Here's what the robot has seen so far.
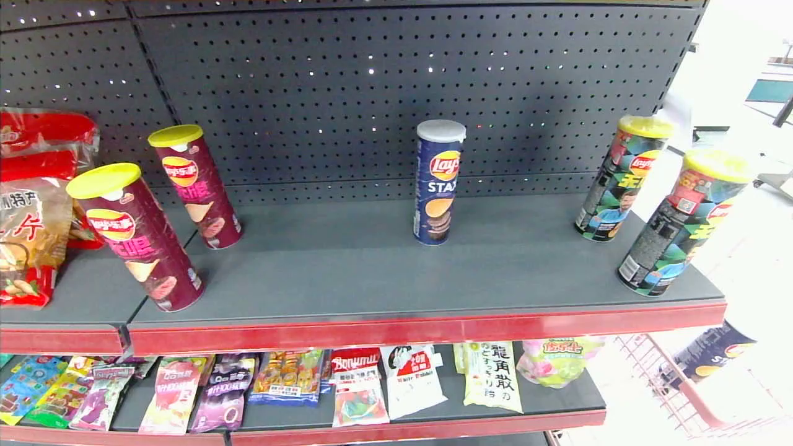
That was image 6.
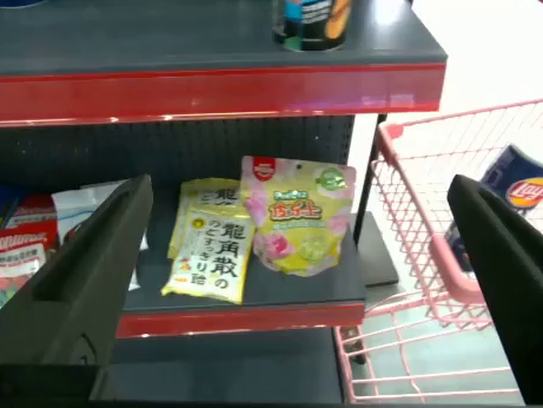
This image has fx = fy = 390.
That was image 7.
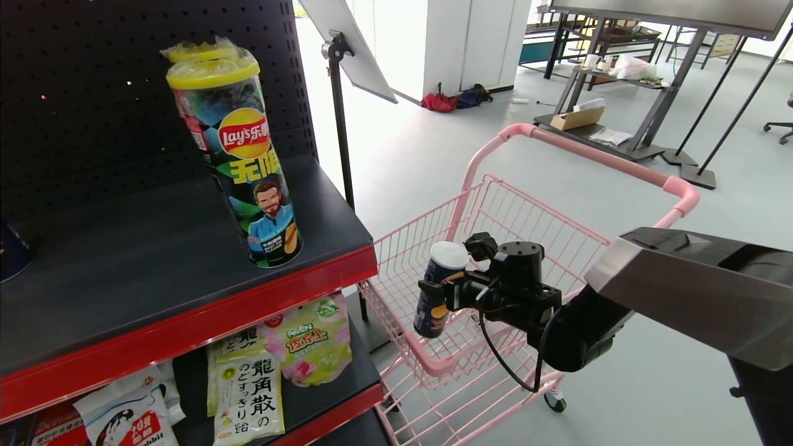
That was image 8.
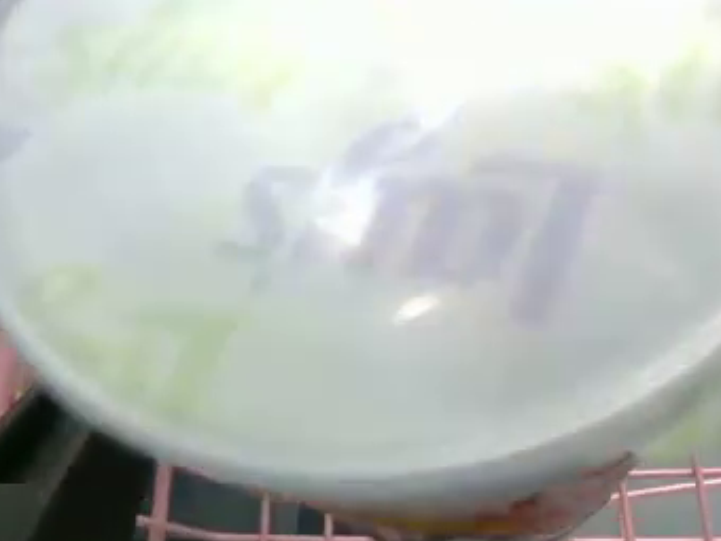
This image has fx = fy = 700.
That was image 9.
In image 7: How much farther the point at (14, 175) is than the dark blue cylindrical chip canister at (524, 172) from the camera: 33.4 cm.
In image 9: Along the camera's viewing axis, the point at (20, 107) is 6.4 cm out.
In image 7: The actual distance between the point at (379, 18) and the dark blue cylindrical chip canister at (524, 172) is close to 24.0 cm.
